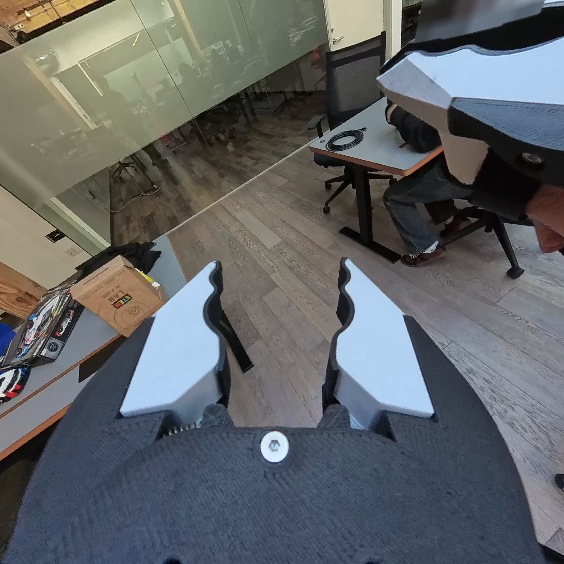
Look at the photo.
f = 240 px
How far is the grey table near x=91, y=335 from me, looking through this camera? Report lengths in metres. roughly 1.04 m
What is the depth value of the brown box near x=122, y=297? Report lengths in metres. roughly 0.88 m
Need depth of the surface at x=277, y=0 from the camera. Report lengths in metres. roughly 2.44 m
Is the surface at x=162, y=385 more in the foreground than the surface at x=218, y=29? yes
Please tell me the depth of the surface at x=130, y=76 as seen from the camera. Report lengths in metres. roughly 2.21 m
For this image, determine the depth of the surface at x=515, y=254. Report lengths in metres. roughly 1.43 m
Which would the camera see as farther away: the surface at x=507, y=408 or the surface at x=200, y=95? the surface at x=200, y=95
